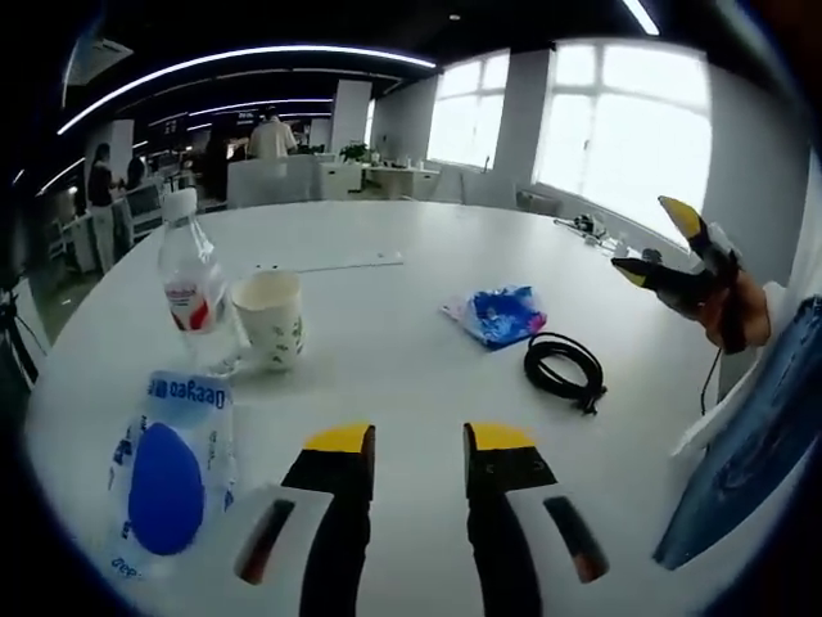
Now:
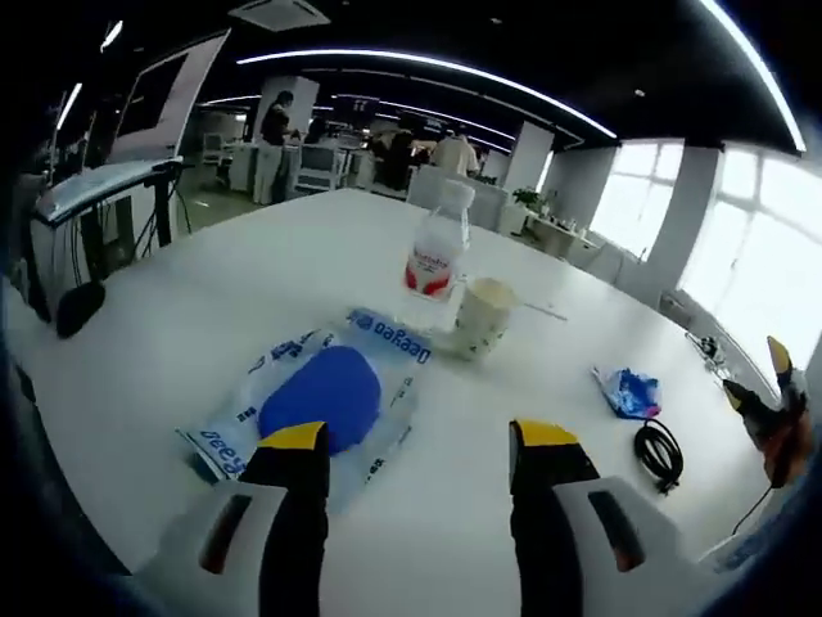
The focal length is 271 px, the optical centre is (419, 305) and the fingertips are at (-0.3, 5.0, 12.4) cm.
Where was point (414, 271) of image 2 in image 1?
[175, 312]
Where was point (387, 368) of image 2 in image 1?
[193, 430]
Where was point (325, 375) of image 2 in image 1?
[151, 466]
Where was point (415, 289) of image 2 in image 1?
[185, 329]
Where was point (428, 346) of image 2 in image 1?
[221, 385]
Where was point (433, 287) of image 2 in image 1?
[197, 319]
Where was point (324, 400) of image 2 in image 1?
[158, 492]
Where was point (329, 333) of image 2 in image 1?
[142, 416]
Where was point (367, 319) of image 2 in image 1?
[162, 384]
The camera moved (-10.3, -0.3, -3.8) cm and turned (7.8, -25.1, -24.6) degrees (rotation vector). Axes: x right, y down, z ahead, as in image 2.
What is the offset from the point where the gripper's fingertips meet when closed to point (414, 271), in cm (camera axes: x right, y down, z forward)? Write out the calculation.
Same point in image 1: (175, 312)
Lens distortion: too large to triangulate
Depth by eye ≈ 26.5 cm
Right of the camera = (x − centre x) × depth ÷ focal length = (414 − 419) × 26.5 ÷ 271 = -0.5 cm
Down from the camera = (y − centre y) × depth ÷ focal length = (271 − 305) × 26.5 ÷ 271 = -3.3 cm
Offset = (right, down, depth) − fingertips = (-0.5, -3.3, 26.5) − (-0.3, 5.0, 12.4) = (-0.2, -8.3, 14.1) cm
Between the fingers? no
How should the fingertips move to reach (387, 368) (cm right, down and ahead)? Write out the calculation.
Same point in image 1: (193, 430)
Lens distortion: too large to triangulate
Depth by eye ≈ 23.4 cm
Right of the camera = (x − centre x) × depth ÷ focal length = (387 − 419) × 23.4 ÷ 271 = -2.8 cm
Down from the camera = (y − centre y) × depth ÷ focal length = (368 − 305) × 23.4 ÷ 271 = 5.4 cm
Offset = (right, down, depth) − fingertips = (-2.8, 5.4, 23.4) − (-0.3, 5.0, 12.4) = (-2.5, 0.4, 11.0) cm
Between the fingers? no
